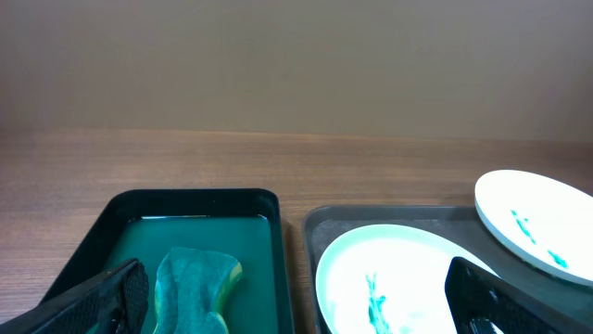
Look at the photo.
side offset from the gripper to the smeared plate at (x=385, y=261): 9.7 centimetres right.
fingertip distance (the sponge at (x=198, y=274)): 19.7 centimetres.
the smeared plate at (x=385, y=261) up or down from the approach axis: Down.
